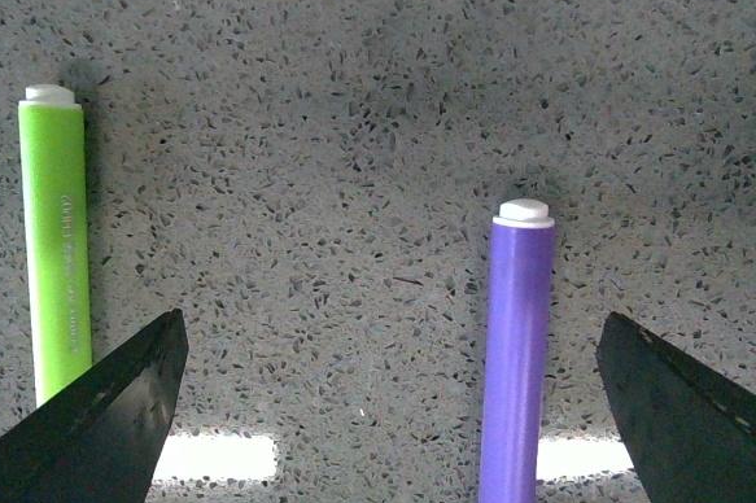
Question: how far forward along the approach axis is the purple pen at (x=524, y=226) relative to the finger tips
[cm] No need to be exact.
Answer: about 3 centimetres

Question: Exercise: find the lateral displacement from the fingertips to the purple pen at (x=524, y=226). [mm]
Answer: 36 millimetres right

